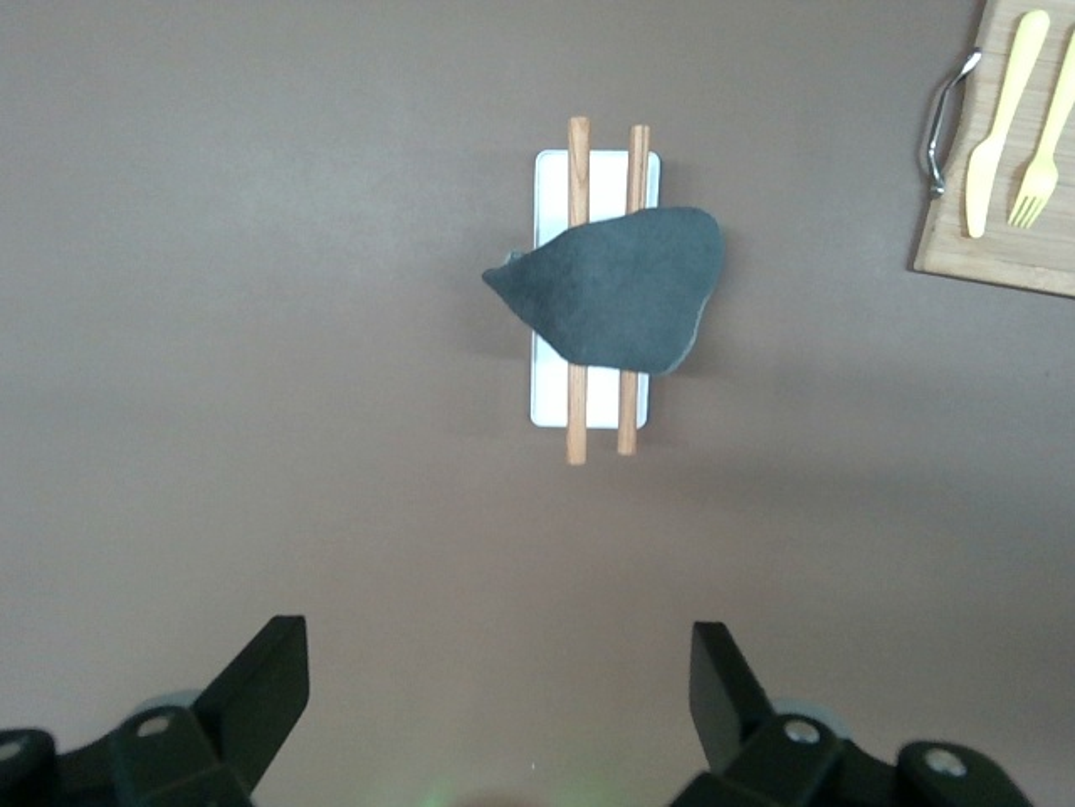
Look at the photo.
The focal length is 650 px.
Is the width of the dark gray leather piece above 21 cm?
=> No.
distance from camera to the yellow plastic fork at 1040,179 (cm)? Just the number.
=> 53.8
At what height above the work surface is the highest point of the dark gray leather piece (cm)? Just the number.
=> 14.0
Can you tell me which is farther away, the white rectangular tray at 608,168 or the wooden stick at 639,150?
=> white rectangular tray
